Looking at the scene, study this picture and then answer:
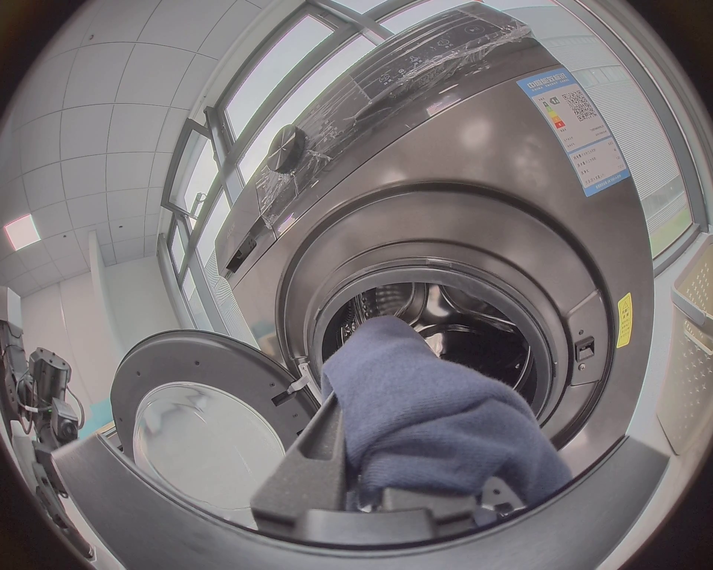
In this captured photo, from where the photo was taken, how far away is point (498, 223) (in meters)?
0.131

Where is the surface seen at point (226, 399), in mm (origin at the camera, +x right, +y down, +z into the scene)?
(-207, 183, 240)

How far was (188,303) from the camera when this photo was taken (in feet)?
9.423

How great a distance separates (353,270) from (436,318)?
0.339m

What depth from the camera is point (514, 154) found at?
10.4cm

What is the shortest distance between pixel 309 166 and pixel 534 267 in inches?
9.30

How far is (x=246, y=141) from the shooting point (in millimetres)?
1195

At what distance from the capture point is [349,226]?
7.76 inches

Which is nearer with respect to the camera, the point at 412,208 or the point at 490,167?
the point at 490,167

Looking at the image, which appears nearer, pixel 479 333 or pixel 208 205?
pixel 479 333

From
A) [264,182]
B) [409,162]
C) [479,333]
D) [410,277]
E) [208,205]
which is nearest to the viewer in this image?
[409,162]

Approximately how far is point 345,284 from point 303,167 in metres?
0.140

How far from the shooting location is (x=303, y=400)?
0.293 metres

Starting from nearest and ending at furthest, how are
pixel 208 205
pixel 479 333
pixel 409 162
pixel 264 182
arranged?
pixel 409 162 < pixel 264 182 < pixel 479 333 < pixel 208 205

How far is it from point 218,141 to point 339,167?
205.6 centimetres

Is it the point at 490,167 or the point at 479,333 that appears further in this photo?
the point at 479,333

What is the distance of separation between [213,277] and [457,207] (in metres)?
2.641

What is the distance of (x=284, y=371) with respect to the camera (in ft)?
0.986

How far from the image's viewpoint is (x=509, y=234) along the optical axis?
5.10 inches

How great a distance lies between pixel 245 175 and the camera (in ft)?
4.451

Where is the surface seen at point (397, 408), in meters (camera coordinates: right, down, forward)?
(0.015, 0.045, 0.061)

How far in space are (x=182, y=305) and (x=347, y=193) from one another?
416.5 cm

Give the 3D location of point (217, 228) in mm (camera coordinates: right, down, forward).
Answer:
(-1437, -584, 1684)
